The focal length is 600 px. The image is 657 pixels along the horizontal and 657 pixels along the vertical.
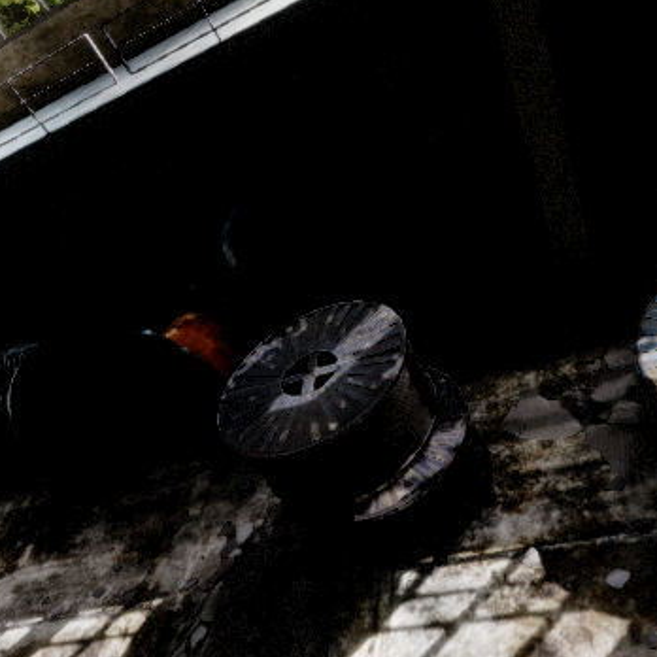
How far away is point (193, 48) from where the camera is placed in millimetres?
8295

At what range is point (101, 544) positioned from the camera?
8.47 metres

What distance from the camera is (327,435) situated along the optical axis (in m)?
5.18

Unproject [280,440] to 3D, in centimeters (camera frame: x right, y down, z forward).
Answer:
(-42, 105, 543)

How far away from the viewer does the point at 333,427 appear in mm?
5218

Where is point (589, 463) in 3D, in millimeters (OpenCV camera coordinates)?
(2647, 1377, 5727)

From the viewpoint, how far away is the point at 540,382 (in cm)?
688

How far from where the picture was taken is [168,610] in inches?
272

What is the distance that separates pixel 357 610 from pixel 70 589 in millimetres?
4494

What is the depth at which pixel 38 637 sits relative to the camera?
300 inches

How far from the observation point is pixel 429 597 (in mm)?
5429

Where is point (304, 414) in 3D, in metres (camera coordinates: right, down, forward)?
(-0.20, 0.83, 5.57)

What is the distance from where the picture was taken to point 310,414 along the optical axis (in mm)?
5525
